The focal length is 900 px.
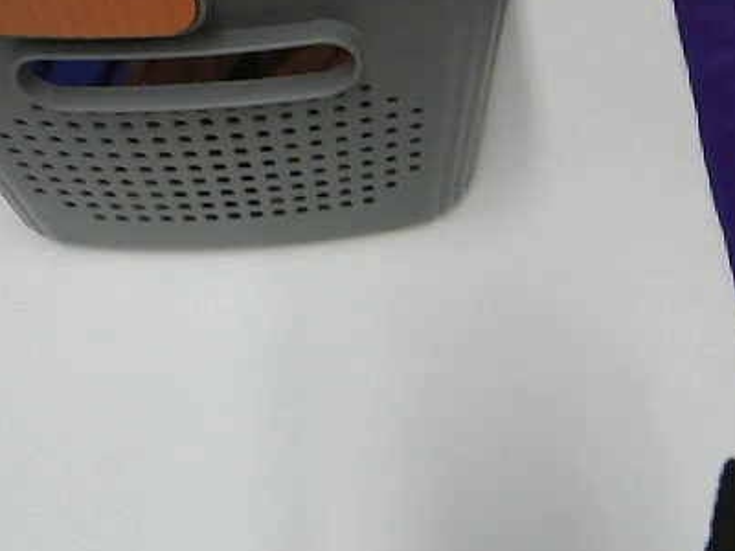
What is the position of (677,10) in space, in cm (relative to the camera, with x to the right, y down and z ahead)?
(17.8, -15.3, 53.2)

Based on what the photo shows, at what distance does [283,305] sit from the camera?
44.8cm

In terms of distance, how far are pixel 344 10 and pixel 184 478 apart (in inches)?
8.56

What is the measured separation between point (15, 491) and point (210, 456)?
8.8cm

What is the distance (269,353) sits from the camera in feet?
1.428

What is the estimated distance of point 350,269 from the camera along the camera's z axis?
1.501 feet

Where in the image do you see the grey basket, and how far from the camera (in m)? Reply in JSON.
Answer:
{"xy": [225, 146], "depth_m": 0.383}

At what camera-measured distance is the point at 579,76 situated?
1.684ft

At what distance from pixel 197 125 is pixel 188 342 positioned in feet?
0.388

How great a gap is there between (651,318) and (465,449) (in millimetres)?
111

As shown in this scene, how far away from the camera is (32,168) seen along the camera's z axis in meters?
0.401

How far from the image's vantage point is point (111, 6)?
0.961ft

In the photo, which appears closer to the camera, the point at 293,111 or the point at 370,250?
the point at 293,111

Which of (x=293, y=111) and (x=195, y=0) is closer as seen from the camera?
(x=195, y=0)

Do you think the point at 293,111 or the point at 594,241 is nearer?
the point at 293,111

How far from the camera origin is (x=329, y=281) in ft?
1.491

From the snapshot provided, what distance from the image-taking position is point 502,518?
394 millimetres

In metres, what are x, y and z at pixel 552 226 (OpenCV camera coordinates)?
(0.094, -0.025, 0.465)
